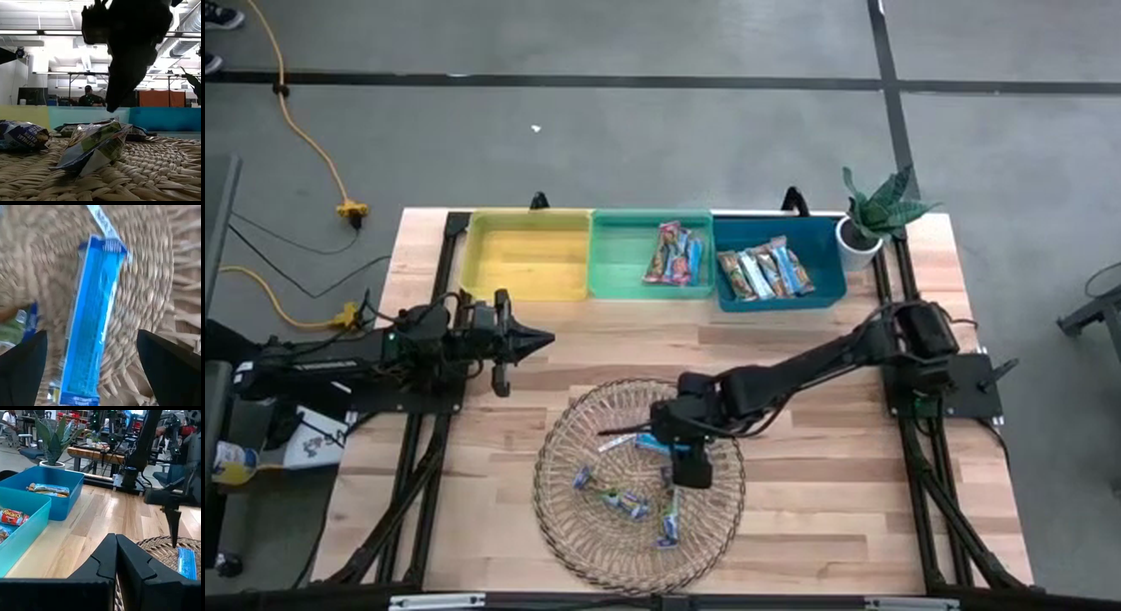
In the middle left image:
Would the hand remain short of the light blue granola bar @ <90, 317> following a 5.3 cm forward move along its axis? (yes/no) no
